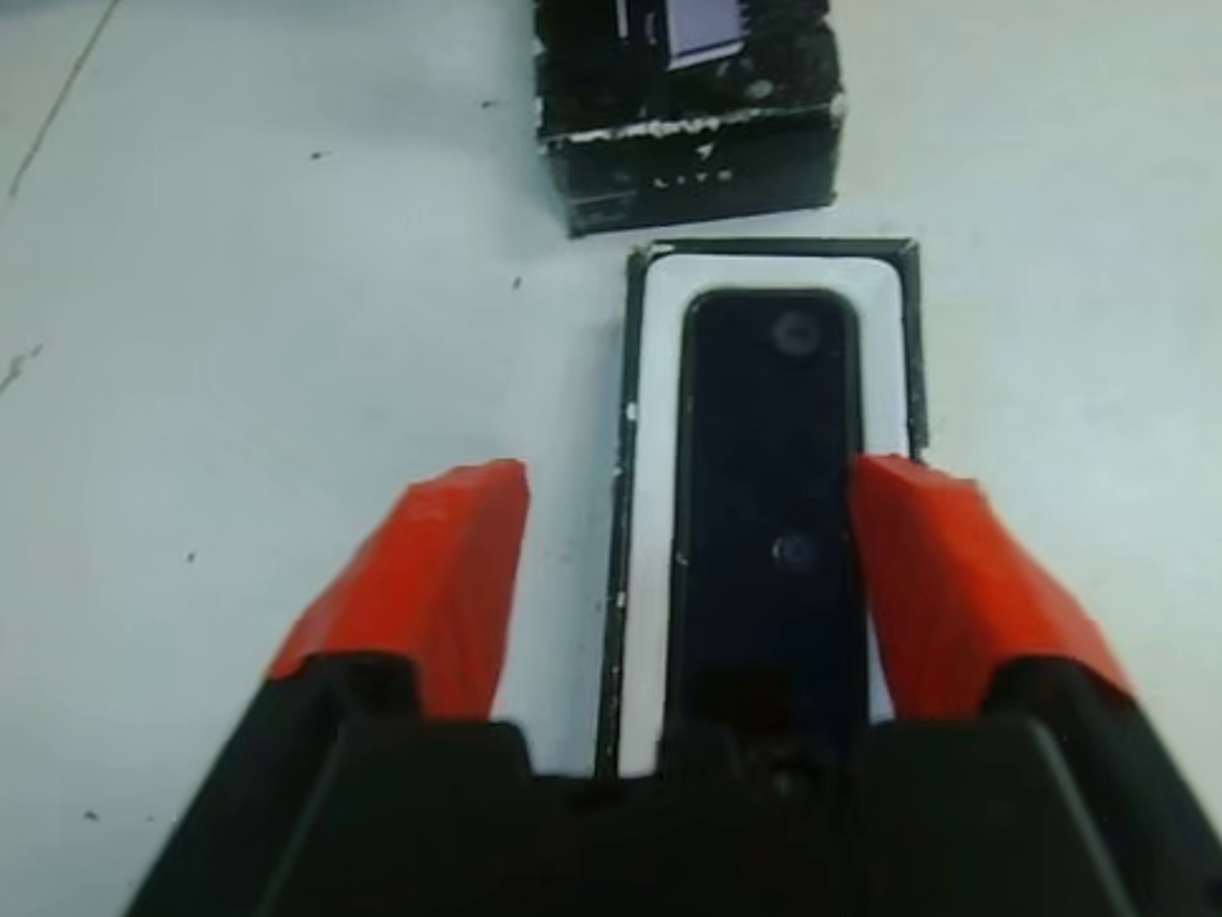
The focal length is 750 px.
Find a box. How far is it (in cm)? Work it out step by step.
Location: (691, 96)
Edge pixels: (538, 64), (838, 56)
Span in pixels = sqrt((838 - 538)**2 + (64 - 56)**2) = 300 px
Physical span ~ 5.2 cm
Distance from the camera = focal length * physical span / span in pixels = 750 * 5.2 / 300 = 13.0 cm
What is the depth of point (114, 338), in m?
0.16
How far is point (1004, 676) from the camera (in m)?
0.07
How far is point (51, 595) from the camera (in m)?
0.14
